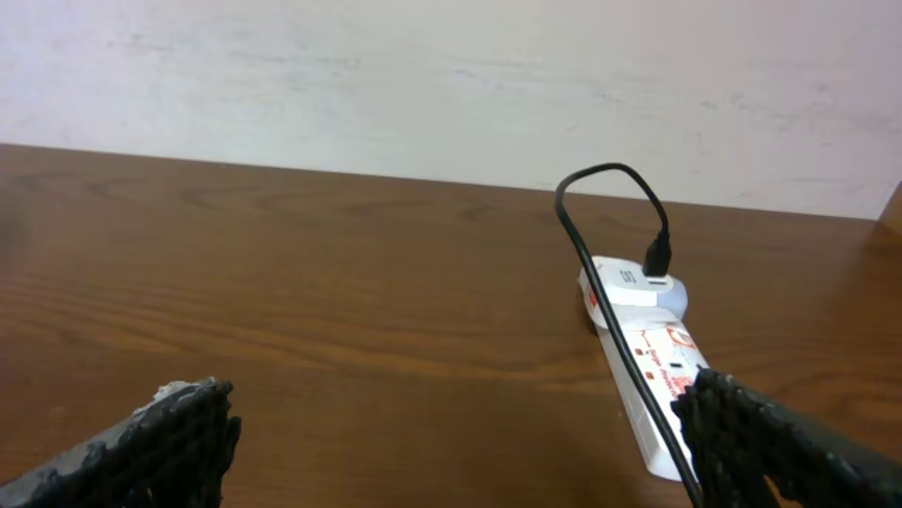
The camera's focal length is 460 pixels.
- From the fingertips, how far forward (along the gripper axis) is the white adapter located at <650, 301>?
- 24 cm.
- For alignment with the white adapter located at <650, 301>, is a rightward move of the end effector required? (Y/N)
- Y.
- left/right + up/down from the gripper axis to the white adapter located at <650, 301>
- Right 16 cm / down 11 cm.
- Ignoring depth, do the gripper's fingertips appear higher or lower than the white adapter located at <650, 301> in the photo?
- Lower.
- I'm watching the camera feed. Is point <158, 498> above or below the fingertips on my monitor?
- Below.
